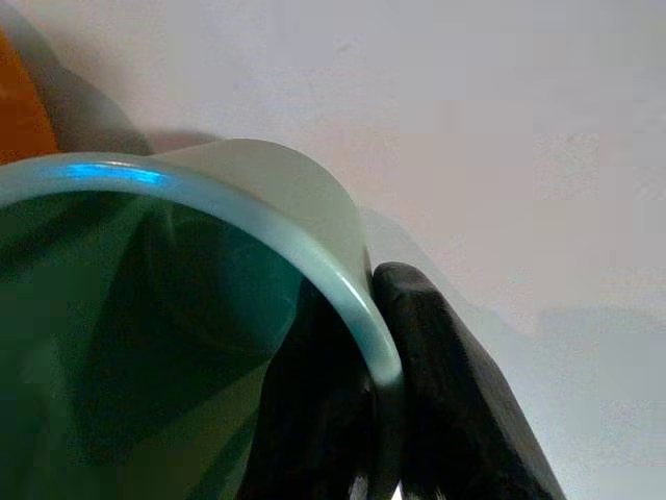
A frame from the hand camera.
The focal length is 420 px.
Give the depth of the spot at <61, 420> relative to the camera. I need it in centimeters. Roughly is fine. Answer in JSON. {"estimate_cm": 10}
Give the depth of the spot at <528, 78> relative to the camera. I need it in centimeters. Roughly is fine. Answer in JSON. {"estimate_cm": 17}
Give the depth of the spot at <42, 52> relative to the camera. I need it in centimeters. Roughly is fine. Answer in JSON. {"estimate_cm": 16}
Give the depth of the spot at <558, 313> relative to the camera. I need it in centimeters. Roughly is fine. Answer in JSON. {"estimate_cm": 16}
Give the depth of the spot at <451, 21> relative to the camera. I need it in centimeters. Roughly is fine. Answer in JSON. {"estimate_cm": 17}
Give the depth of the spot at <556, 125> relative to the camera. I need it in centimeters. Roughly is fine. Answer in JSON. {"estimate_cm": 17}
